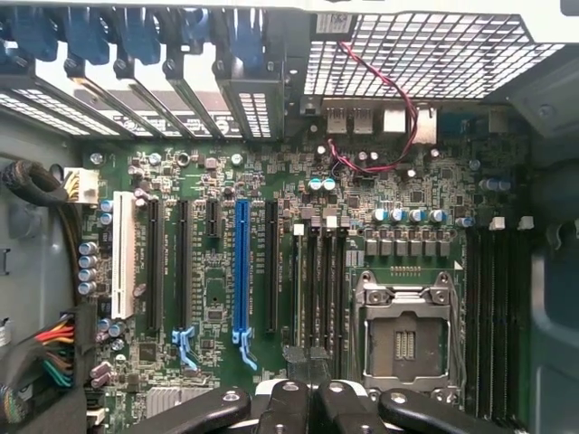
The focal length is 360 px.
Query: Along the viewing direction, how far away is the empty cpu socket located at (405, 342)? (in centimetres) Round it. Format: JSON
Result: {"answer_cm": 25}
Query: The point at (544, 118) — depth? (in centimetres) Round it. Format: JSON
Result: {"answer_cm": 20}
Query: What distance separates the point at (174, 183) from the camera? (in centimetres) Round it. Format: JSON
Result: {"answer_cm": 26}
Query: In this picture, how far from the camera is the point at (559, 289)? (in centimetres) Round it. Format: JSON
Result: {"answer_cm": 24}
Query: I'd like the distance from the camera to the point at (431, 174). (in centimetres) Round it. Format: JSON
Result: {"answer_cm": 26}
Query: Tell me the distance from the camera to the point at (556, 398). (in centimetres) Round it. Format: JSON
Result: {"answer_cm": 23}
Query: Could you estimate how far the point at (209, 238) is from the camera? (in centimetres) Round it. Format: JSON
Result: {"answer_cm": 26}
